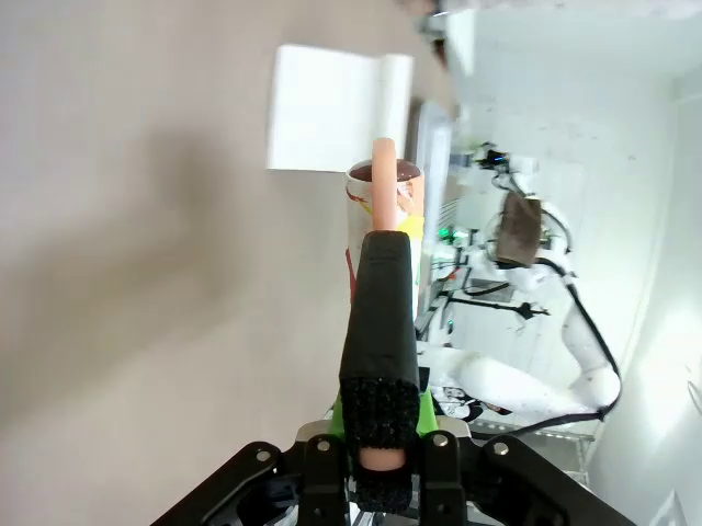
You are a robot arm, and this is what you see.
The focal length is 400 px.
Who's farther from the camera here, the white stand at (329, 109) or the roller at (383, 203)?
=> The white stand.
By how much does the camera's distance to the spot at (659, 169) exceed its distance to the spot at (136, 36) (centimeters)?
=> Approx. 265.1 centimetres.
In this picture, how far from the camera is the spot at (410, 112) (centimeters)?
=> Approx. 68.2 centimetres.
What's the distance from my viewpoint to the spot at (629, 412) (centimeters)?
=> Approx. 283.2 centimetres.
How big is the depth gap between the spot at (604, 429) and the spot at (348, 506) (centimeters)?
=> Approx. 323.1 centimetres.
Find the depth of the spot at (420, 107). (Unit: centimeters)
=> Approx. 66.4 centimetres.
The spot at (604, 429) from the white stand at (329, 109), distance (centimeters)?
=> Approx. 438.3 centimetres.
